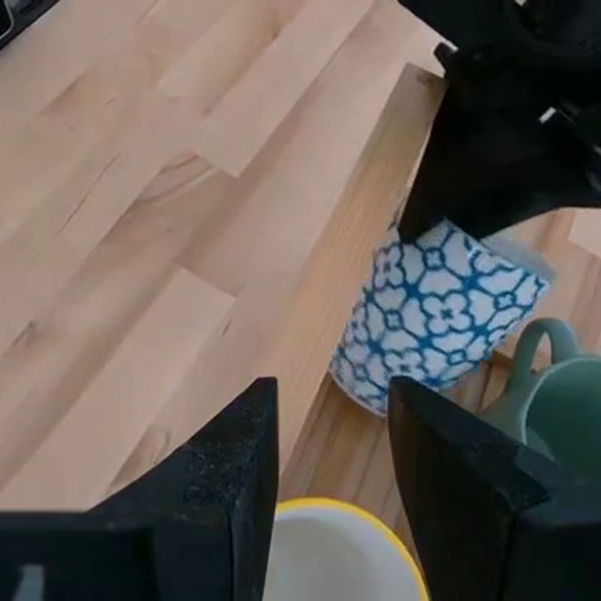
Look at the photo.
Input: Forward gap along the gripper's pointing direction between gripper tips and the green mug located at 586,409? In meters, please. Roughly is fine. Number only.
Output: 0.16
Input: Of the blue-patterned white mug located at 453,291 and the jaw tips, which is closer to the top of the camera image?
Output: the blue-patterned white mug located at 453,291
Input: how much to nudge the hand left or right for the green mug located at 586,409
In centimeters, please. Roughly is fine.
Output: right by 15
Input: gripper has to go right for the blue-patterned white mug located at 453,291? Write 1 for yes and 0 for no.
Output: 1
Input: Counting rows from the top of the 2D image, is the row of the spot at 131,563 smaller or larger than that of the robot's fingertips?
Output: larger
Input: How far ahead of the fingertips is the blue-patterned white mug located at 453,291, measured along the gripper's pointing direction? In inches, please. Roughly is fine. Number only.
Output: 5
